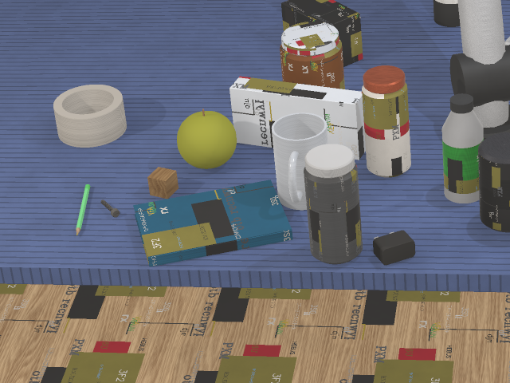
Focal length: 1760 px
Query: Report the depth value at the jar seen at (333, 203). Give it in m.
Result: 2.18
Query: how far apart point (487, 295) and the pencil seen at (83, 208)
Give it in m.
Result: 1.50
Query: Please estimate how far the box seen at (296, 98) lies from the jar seen at (333, 203). Give it in m.
Result: 0.29
